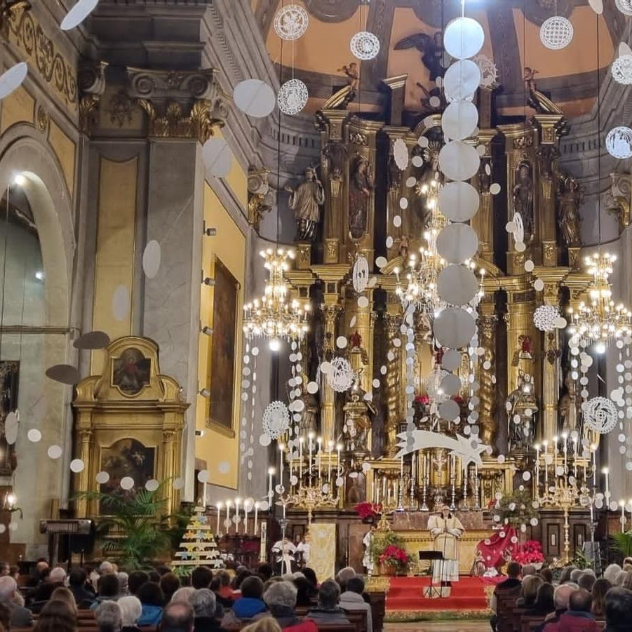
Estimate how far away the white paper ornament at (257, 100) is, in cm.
898.4
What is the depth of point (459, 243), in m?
8.57
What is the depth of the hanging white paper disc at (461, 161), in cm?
879.7
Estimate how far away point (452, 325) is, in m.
8.66
